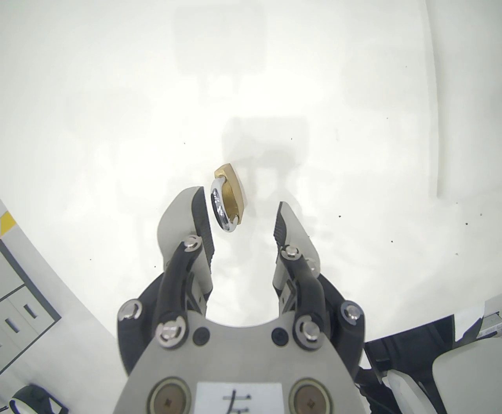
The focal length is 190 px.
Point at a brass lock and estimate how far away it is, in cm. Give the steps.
Pixel: (231, 188)
Edges: (221, 166), (233, 230)
Apparent size = sqrt((233 - 221)^2 + (230 - 166)^2) = 65 px
True size: about 4.8 cm
Depth = focal length * true size / apparent size = 190 * 4.8 / 65 = 14.0 cm
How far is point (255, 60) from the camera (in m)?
0.14
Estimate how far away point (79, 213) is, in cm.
19.7
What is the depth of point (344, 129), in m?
0.15
